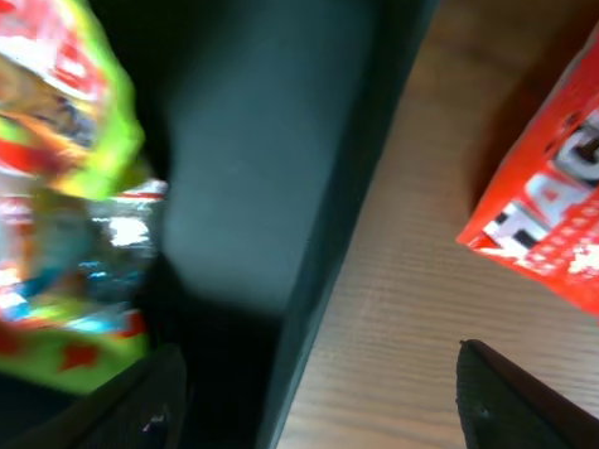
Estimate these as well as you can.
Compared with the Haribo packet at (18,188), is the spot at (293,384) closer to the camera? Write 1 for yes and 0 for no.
0
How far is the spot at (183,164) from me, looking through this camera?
Approximately 0.168 m.
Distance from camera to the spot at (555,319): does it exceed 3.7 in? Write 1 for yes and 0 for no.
1
